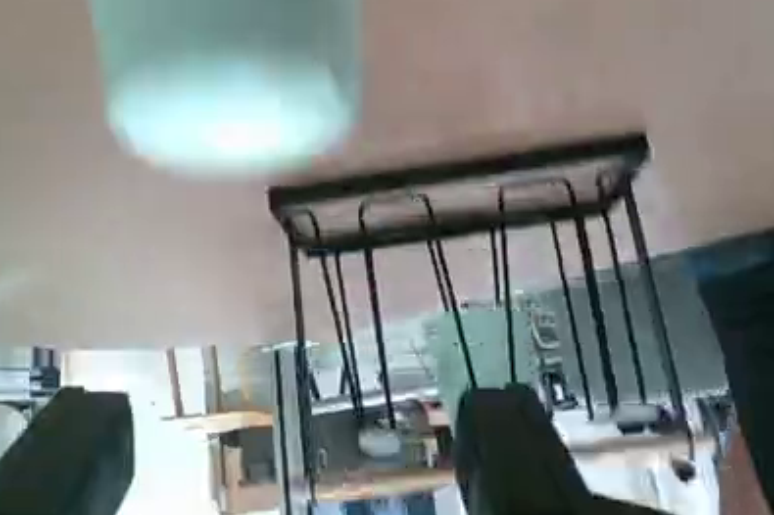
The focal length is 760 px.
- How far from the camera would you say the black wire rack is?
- about 52.2 cm
